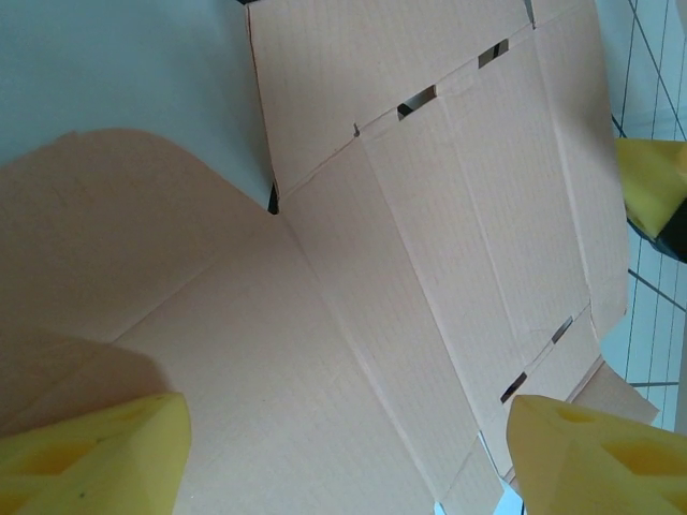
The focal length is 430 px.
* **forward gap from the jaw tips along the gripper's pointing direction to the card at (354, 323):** 4.5 cm
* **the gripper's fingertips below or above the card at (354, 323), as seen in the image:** below
